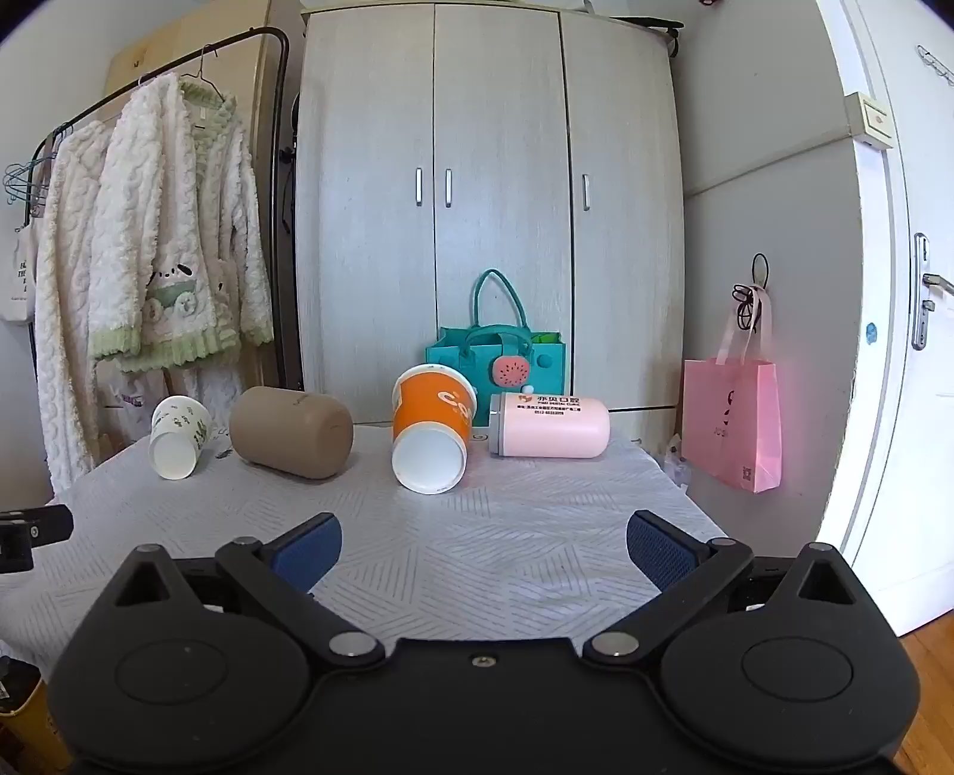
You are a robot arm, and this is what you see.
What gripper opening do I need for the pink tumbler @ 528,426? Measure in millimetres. Close to 56 millimetres.
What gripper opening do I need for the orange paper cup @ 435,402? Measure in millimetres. Close to 63 millimetres.
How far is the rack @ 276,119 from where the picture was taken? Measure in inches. The depth is 31.9 inches.
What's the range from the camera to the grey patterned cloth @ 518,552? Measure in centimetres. It's about 27.0 centimetres away.
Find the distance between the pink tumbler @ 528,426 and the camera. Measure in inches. The camera is 15.6 inches from the pink tumbler @ 528,426.
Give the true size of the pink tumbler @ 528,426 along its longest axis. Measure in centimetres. My estimate is 11.2 centimetres.
